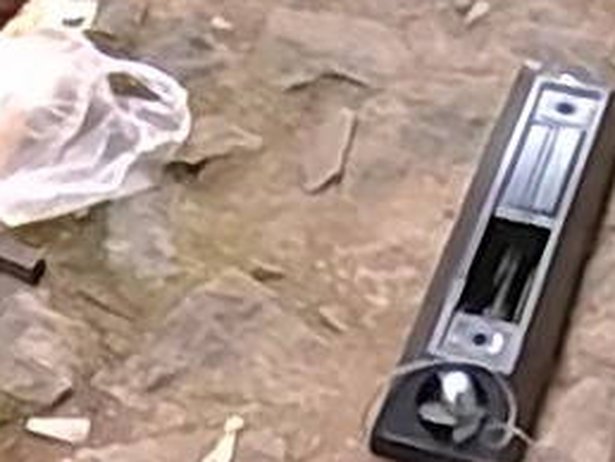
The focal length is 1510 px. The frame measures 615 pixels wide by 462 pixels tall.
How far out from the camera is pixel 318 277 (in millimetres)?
1189

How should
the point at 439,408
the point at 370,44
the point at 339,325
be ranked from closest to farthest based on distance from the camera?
the point at 439,408 → the point at 339,325 → the point at 370,44

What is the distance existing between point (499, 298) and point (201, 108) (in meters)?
0.333

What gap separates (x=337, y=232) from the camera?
1.217 metres

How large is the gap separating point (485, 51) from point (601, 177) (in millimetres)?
200

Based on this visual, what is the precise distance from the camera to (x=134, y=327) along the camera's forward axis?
114.7cm

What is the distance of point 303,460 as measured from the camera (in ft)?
3.507

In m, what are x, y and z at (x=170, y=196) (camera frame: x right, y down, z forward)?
(-0.112, -0.028, 1.239)

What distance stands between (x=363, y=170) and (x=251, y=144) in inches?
3.92

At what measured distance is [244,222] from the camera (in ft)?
4.010

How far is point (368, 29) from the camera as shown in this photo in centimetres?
137.5

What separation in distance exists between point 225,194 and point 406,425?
28.2 centimetres

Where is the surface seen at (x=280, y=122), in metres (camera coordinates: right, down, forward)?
(-0.024, -0.093, 1.299)

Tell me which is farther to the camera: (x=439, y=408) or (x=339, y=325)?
(x=339, y=325)

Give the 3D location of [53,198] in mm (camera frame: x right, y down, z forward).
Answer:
(-206, -26, 1222)

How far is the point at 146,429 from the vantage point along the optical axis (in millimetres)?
1093

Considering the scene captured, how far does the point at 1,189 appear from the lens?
1215mm

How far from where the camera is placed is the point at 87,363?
1130mm

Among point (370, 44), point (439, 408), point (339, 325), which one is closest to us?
point (439, 408)

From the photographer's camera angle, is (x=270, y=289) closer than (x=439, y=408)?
No

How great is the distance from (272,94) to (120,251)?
0.712 ft

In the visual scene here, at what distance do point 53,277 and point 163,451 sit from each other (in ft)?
0.600

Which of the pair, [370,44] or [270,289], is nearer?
[270,289]
